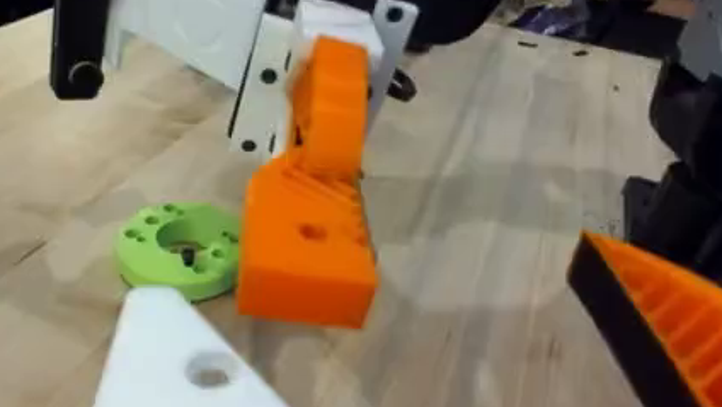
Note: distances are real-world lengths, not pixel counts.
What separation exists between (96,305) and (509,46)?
0.688 metres

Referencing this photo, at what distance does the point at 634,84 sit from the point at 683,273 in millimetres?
703

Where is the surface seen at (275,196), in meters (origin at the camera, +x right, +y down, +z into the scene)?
(-0.028, -0.002, 0.196)

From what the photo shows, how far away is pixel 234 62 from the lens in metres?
0.311

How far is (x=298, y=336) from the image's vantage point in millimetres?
376

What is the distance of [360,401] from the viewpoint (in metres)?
0.344

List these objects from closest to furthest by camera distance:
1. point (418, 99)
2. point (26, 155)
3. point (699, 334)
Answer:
point (699, 334) < point (26, 155) < point (418, 99)

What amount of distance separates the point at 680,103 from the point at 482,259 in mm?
161

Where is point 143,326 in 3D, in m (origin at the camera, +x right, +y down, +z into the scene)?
(-0.050, 0.028, 0.137)

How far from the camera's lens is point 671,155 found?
2.201 feet

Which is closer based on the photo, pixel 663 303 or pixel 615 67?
pixel 663 303

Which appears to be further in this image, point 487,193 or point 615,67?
point 615,67

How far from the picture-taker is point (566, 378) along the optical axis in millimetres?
387

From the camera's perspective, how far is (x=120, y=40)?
0.337 m

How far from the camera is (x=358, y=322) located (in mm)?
181

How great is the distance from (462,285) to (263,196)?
275 millimetres

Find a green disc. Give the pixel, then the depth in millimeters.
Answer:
(181, 244), 421 millimeters

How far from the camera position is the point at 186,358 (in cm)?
13.0
